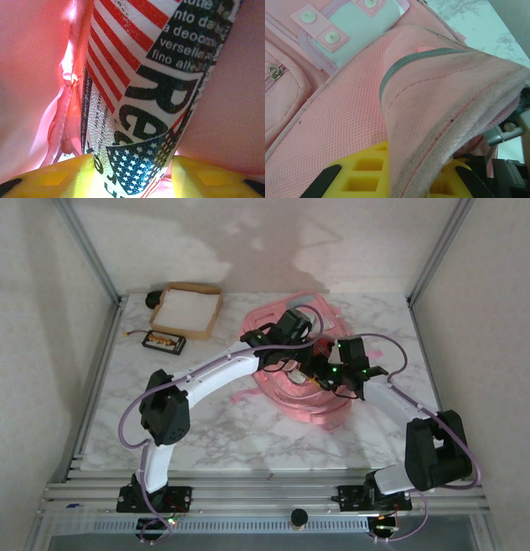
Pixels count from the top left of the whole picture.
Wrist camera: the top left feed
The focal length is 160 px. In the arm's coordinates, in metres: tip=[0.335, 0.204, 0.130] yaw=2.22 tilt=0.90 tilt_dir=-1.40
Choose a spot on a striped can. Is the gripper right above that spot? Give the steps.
Striped can: pixel (141, 82)
Where the gripper would land: (133, 162)
Error right in the image ≈ 0.019 m
Error up in the image ≈ 0.045 m
Image right, in the arm's axes = (cos(yaw), sin(yaw)) = (cos(2.22), sin(2.22)) = (-0.605, 0.797)
Image up, in the arm's axes = (-sin(yaw), cos(yaw)) = (-0.797, -0.605)
Move = error right · image right + error up · image up = 0.019 · (-0.605, 0.797) + 0.045 · (-0.797, -0.605) = (-0.047, -0.012) m
New position = tip + move = (0.335, 0.204) + (-0.047, -0.012) = (0.288, 0.192) m
Length of the move = √((-0.047)² + (-0.012)²) = 0.049 m
Lined up (within 0.02 m)? 0.049 ≥ 0.02, so no
